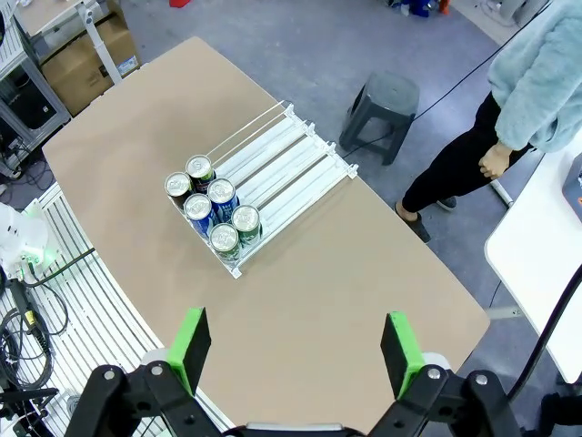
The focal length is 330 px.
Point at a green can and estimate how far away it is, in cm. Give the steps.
Location: (245, 218)
Edge pixels: (236, 227), (259, 222)
Apparent size = sqrt((259 - 236)^2 + (227 - 222)^2) = 24 px
Physical size: about 4.2 cm
Distance = focal length * physical size / apparent size = 330 * 4.2 / 24 = 57.8 cm
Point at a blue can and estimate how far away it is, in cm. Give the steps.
Location: (221, 190)
Edge pixels: (213, 204), (236, 194)
Apparent size = sqrt((236 - 213)^2 + (204 - 194)^2) = 25 px
Physical size: about 4.7 cm
Distance = focal length * physical size / apparent size = 330 * 4.7 / 25 = 62.0 cm
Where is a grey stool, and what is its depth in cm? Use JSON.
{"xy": [388, 96], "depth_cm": 143.7}
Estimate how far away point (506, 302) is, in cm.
162.2
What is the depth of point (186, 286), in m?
0.682
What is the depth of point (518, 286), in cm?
73.1
